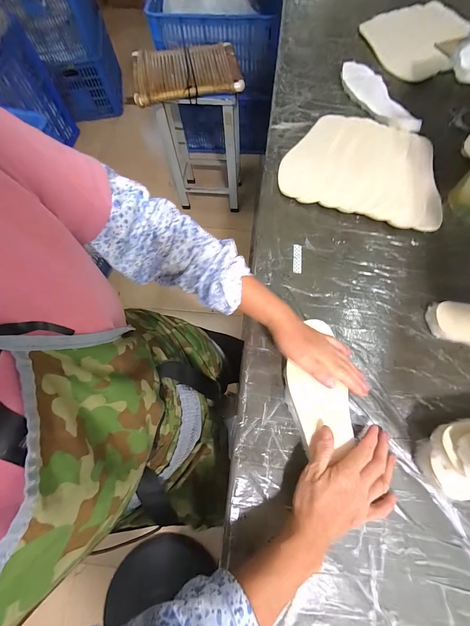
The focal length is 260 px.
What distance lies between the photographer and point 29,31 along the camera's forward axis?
1359 mm

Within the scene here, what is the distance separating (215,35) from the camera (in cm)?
113.5

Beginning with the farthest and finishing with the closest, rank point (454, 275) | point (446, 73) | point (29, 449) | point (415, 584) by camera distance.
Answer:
point (446, 73) → point (454, 275) → point (415, 584) → point (29, 449)

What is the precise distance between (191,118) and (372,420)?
168.7 centimetres

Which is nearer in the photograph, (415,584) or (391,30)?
(415,584)

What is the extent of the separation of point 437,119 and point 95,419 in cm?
83.1

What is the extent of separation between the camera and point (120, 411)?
0.23 m

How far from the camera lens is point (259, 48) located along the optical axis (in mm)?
1153

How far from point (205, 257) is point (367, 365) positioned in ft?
0.95

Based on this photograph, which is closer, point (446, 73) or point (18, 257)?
point (18, 257)

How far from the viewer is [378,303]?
1.396 feet

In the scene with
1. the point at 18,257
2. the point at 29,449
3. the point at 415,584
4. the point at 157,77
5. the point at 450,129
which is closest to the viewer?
the point at 29,449

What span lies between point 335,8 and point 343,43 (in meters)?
0.27

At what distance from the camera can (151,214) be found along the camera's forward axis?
11.25 inches

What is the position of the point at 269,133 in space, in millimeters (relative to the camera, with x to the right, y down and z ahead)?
(78, -389, 579)

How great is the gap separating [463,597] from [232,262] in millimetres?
479

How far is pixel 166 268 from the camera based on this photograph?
0.32 meters

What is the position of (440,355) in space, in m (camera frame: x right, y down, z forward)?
(0.324, 0.068, 0.393)

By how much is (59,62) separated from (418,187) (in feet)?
6.42

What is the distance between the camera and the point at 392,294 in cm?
43.4

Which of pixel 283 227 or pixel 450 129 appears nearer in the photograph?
pixel 283 227

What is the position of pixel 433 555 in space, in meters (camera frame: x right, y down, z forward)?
(0.243, 0.298, 0.295)

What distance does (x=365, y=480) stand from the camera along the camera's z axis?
290mm
